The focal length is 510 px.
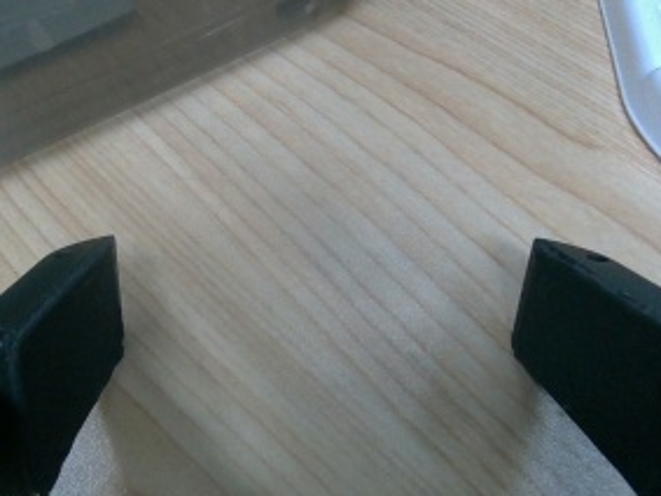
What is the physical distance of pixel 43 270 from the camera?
0.238 ft

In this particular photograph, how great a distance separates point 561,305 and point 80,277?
2.91 inches

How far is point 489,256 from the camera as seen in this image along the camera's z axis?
0.378ft

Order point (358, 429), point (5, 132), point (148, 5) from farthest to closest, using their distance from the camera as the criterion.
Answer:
point (148, 5) > point (5, 132) > point (358, 429)

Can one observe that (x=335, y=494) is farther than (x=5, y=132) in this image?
No

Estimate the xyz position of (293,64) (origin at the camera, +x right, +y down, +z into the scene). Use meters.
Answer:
(-0.010, -0.050, 0.137)

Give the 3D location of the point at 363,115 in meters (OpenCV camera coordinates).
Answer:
(0.008, -0.033, 0.130)

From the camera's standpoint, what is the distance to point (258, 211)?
11.4 centimetres

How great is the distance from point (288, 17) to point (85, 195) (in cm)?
7.7

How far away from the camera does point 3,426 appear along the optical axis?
5.7 centimetres

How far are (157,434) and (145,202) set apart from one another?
51 millimetres

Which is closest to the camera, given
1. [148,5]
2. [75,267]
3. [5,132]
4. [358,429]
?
[75,267]

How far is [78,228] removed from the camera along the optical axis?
0.11 meters

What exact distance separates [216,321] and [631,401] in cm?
7.0

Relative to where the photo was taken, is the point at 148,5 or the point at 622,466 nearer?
the point at 622,466

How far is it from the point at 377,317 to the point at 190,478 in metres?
0.05

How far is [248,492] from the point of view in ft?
0.29

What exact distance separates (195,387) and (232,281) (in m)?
0.02

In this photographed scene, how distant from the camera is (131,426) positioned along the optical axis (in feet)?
0.30

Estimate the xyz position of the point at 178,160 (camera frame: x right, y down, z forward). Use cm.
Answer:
(-3.7, -2.1, 11.9)

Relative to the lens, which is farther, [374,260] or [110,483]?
[374,260]

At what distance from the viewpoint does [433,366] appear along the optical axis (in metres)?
0.10

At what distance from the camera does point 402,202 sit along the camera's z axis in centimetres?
12.0
